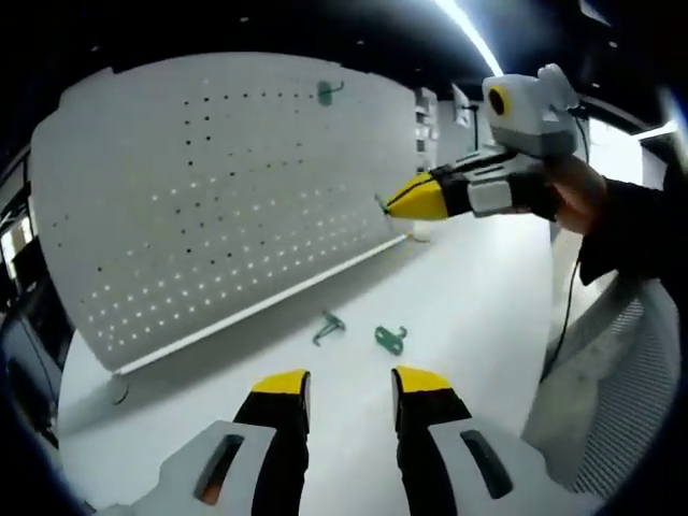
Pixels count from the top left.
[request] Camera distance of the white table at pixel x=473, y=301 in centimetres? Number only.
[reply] 32.0
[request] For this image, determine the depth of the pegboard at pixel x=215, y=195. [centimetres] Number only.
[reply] 23.7
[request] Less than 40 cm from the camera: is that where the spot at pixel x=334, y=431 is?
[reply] yes
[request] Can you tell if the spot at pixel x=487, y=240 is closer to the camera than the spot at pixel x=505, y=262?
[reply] no
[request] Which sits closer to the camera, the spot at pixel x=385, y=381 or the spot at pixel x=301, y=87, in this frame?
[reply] spot at pixel x=385, y=381
